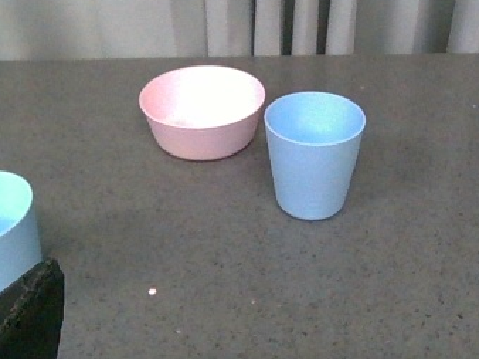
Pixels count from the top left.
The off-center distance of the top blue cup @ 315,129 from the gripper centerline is 4.6cm right.
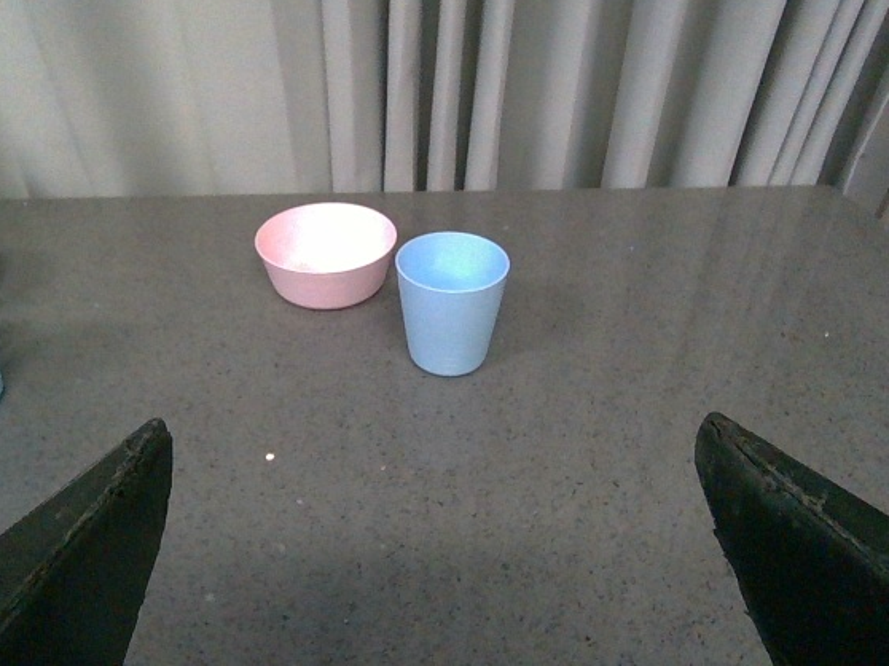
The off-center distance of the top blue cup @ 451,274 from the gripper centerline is 4.4cm right.
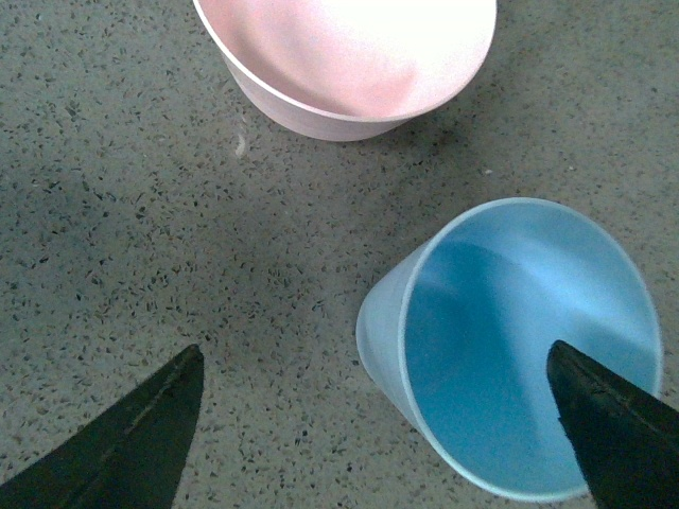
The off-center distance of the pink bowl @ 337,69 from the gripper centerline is 0.9cm left.
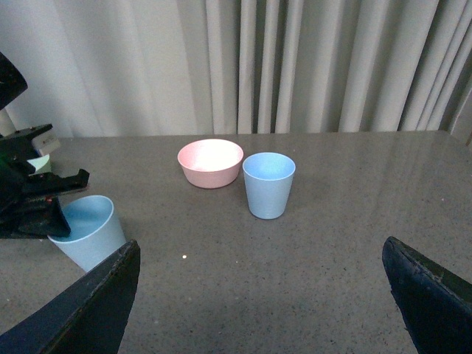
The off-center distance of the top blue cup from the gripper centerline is 4.4cm right.
